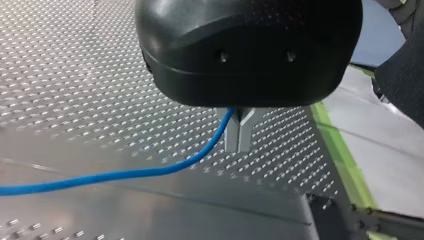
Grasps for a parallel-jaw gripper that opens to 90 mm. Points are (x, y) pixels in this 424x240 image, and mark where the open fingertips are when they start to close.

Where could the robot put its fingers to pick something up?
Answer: [[136, 166], [147, 185]]

